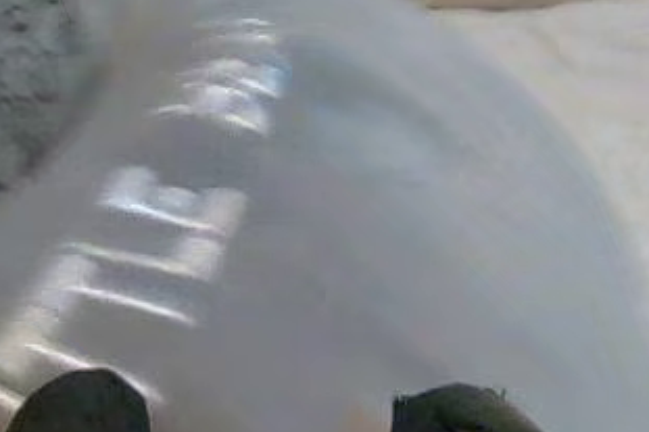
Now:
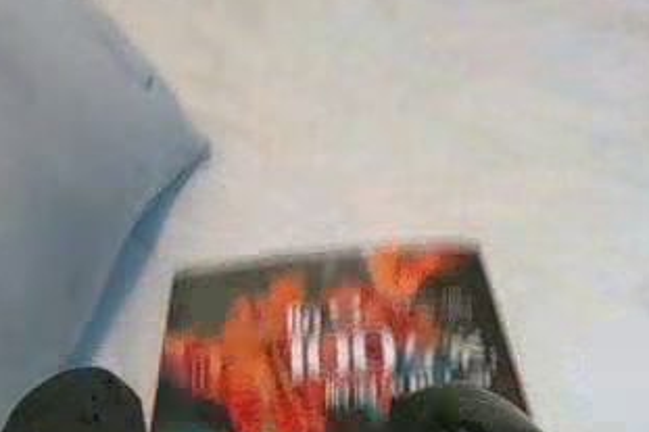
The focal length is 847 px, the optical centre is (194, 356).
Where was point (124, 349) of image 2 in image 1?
out of view
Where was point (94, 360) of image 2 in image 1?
out of view
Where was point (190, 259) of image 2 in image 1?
out of view
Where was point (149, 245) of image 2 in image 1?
hidden
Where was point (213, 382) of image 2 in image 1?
out of view
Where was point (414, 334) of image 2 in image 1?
out of view
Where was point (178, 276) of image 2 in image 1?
out of view
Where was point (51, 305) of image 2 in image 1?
out of view
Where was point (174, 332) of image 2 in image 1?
out of view
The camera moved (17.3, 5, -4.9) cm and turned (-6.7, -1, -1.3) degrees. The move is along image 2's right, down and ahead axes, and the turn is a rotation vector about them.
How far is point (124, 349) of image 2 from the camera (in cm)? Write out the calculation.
Same point in image 1: out of view, so can't triangulate
Depth by eye ≈ 39.6 cm
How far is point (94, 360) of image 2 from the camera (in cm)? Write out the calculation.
Same point in image 1: out of view, so can't triangulate
Depth by eye ≈ 39.2 cm
